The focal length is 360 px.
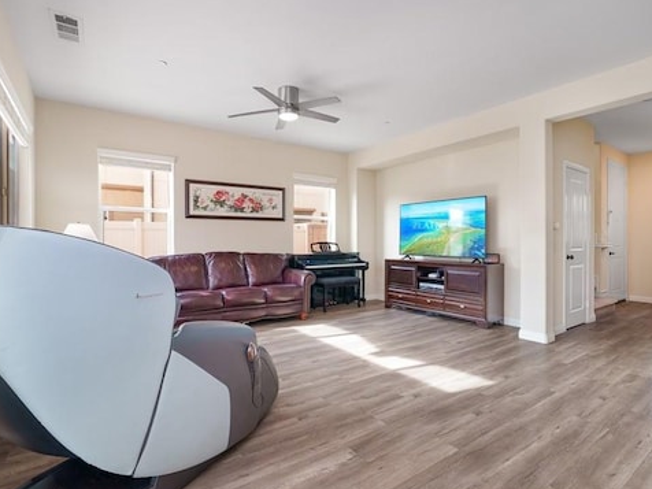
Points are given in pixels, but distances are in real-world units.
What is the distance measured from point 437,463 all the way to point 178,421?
48.4 inches

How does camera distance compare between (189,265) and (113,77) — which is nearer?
(113,77)

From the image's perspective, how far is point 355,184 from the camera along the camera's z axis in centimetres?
630

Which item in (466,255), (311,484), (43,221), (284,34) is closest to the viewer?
(311,484)

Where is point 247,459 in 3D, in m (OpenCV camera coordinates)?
(-0.39, 1.06, 1.76)

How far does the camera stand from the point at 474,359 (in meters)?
3.24

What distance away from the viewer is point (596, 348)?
359cm

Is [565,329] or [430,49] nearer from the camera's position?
[430,49]

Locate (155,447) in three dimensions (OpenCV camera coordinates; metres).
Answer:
(-0.65, 0.77, 1.34)

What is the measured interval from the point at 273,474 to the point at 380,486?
0.49 meters

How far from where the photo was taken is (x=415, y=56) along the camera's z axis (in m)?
3.01

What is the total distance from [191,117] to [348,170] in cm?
290

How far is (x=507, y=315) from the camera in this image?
462 centimetres

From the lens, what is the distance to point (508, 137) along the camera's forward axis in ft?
14.6

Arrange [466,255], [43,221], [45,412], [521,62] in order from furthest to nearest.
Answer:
1. [466,255]
2. [43,221]
3. [521,62]
4. [45,412]

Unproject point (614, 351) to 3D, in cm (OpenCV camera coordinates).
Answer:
(275, 102, 350)

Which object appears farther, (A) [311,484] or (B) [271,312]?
(B) [271,312]

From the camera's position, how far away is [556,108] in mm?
3632

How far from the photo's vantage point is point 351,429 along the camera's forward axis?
2053 millimetres

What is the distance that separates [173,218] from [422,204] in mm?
3591

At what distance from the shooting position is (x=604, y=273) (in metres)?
6.02

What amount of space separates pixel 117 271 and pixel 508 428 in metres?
2.19

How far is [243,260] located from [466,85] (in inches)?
137
